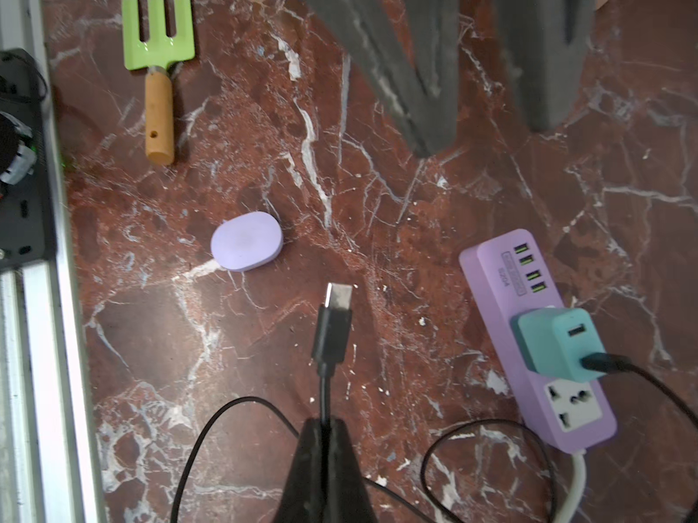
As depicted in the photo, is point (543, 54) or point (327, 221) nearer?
point (543, 54)

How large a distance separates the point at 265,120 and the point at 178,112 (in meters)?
0.085

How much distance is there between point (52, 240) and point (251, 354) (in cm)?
20.2

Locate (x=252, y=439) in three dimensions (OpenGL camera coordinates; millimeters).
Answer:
(-80, -138, -236)

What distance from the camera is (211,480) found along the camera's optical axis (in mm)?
228

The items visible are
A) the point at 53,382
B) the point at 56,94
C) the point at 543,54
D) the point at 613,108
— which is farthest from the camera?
the point at 613,108

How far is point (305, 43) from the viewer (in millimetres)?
298

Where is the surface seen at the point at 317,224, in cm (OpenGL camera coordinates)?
(-3.1, 3.2, -27.0)

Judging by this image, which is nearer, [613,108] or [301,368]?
[301,368]

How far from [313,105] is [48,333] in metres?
0.306

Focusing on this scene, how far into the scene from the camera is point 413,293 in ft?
0.885

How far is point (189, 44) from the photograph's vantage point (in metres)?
0.278

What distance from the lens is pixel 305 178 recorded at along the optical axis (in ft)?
0.905

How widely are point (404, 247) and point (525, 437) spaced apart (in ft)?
0.586

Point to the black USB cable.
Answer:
(324, 394)

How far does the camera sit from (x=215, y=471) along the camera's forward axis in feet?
0.752

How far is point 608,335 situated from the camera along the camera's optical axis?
0.929ft

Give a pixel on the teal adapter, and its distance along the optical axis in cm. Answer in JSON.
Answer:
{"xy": [556, 342], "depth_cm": 20.1}

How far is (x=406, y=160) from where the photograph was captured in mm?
289
